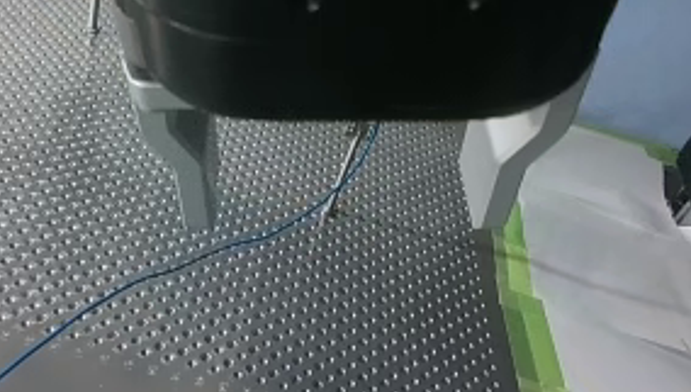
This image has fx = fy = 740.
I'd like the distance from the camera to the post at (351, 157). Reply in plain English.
Looking through the camera, the post at (351, 157) is about 77.8 cm away.
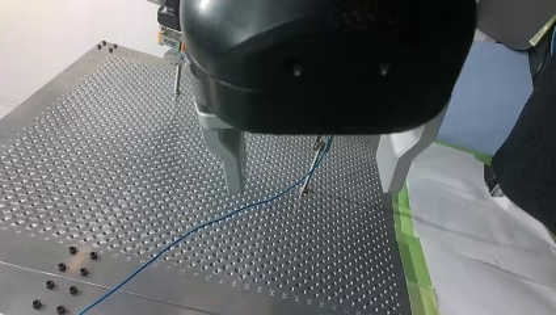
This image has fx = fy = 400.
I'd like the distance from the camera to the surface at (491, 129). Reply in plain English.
Looking through the camera, the surface at (491, 129) is about 127.6 cm away.
